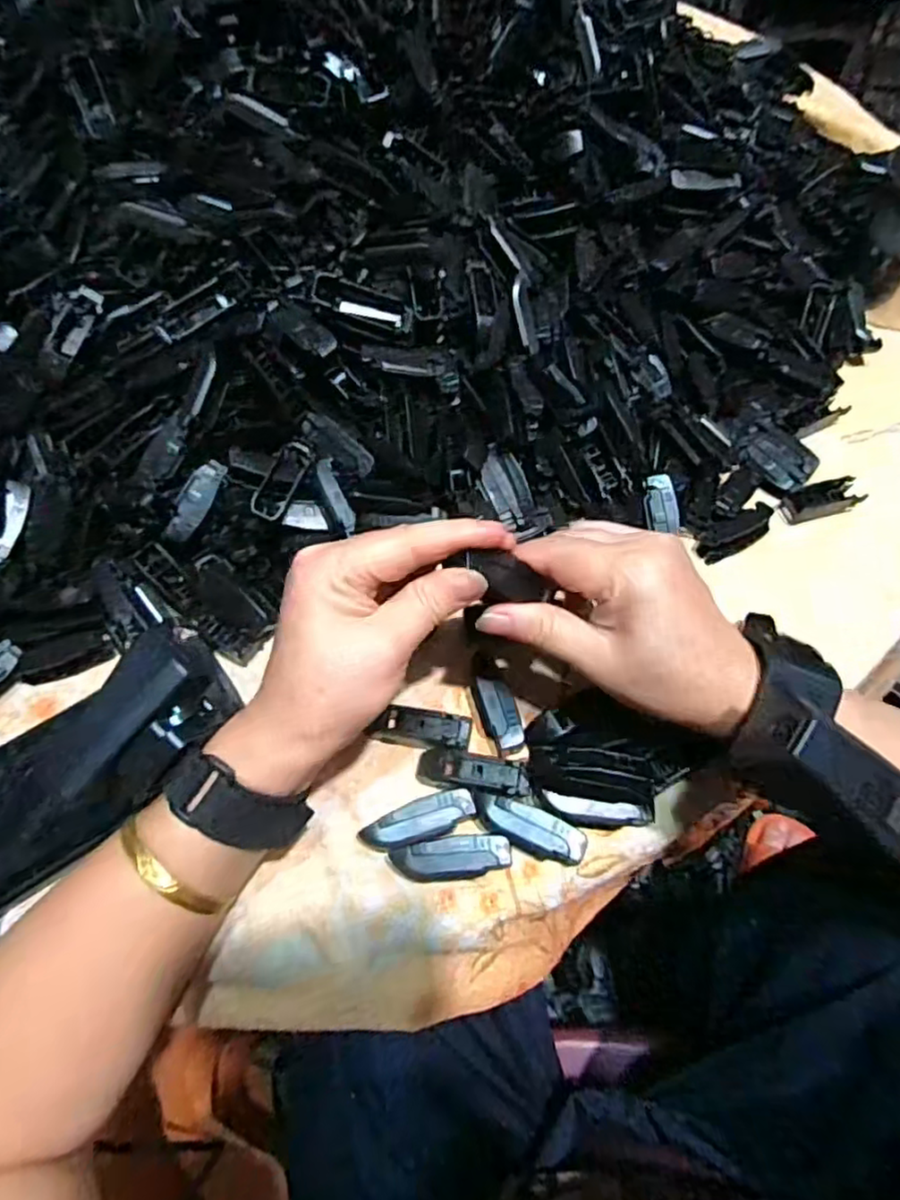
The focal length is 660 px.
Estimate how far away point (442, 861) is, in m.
0.297
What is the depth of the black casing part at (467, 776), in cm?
32.5
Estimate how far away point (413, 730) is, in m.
0.332
